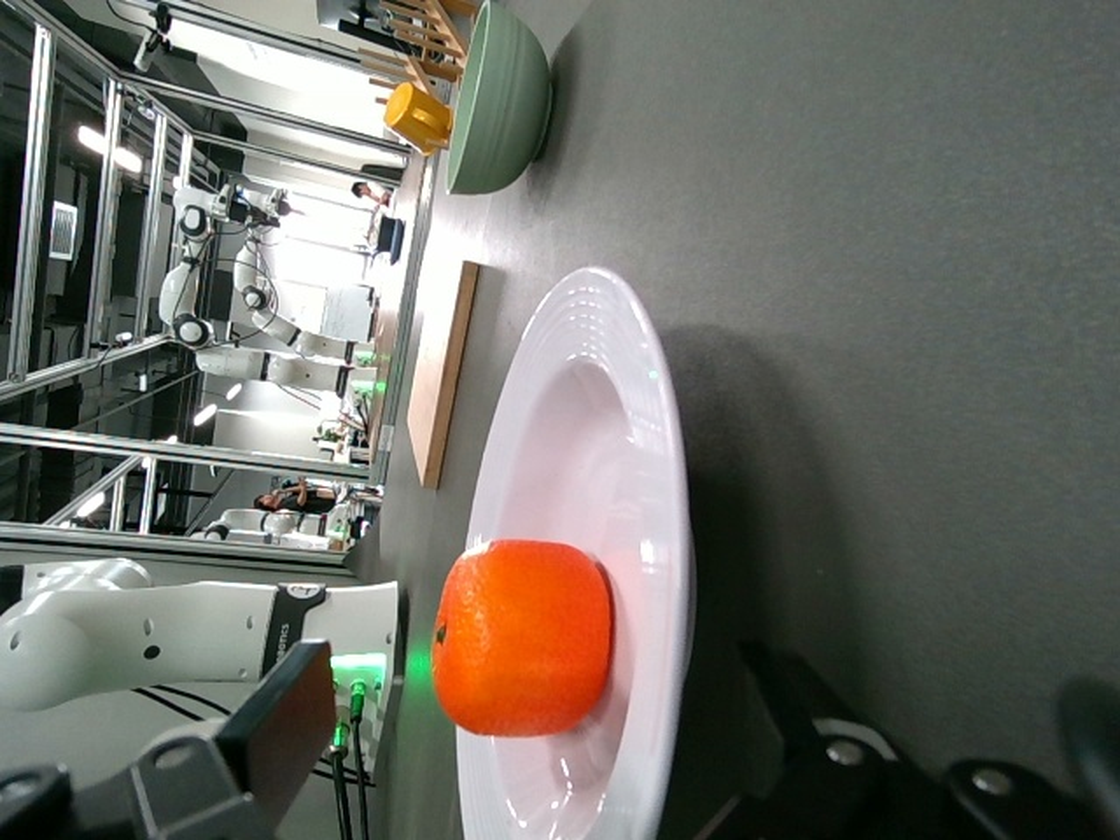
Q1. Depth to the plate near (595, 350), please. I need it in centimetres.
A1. 22.1cm

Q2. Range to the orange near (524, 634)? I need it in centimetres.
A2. 21.9cm

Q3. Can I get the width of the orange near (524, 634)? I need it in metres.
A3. 0.062m

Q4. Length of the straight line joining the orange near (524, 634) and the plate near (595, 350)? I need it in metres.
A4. 0.095m

